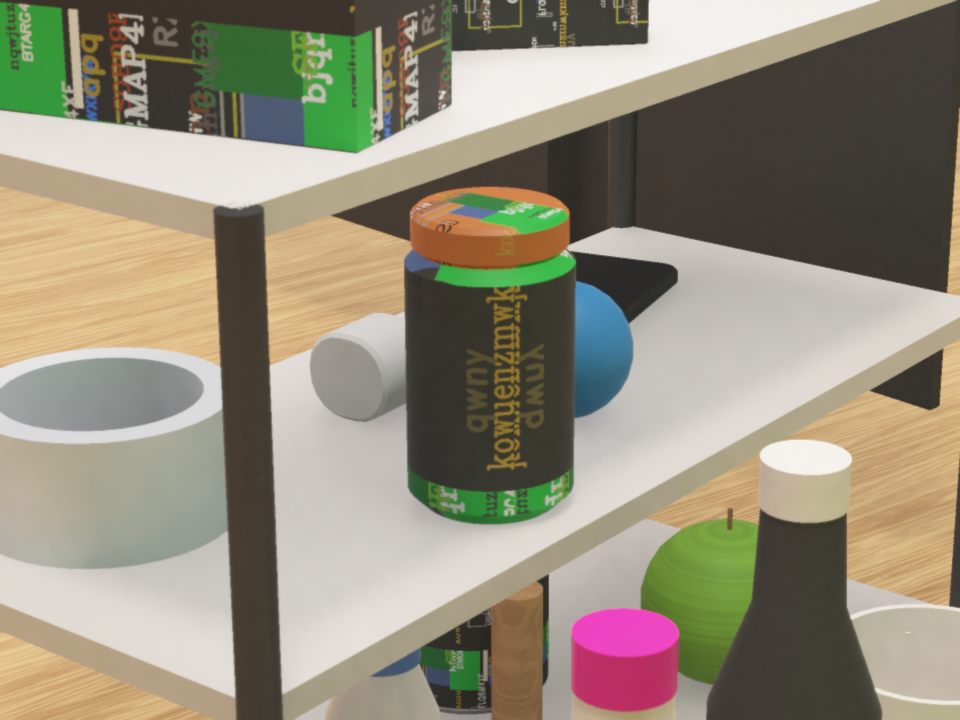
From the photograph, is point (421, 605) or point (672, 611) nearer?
point (421, 605)

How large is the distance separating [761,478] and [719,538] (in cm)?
29.6

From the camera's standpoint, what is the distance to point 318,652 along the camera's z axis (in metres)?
0.77

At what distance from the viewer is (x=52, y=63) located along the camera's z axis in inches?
30.51

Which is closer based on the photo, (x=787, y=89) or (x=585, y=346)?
(x=585, y=346)

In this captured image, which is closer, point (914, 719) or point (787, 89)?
point (914, 719)

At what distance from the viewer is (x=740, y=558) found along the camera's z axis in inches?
41.61

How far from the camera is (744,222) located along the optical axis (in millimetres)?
1279

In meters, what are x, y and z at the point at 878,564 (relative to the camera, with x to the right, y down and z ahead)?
(0.210, 0.108, 1.238)

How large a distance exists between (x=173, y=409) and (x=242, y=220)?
23.5 centimetres

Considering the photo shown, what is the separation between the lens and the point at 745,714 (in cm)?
78.6

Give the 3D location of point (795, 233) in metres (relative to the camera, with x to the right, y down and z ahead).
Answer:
(0.168, -0.068, 1.253)

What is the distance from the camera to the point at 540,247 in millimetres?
832

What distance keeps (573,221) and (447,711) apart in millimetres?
397

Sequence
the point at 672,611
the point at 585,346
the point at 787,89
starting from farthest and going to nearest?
the point at 787,89, the point at 672,611, the point at 585,346

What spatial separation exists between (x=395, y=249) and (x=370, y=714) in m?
0.92

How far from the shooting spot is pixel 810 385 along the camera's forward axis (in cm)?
100.0

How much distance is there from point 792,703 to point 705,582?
0.27 m

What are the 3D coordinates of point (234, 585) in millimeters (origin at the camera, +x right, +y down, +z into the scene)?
(-75, 69, 715)

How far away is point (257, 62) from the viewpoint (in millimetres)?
741

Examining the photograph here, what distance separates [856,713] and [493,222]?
212 mm

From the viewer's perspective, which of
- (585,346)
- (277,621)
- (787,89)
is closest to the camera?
(277,621)

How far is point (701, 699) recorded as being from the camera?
1.08 meters
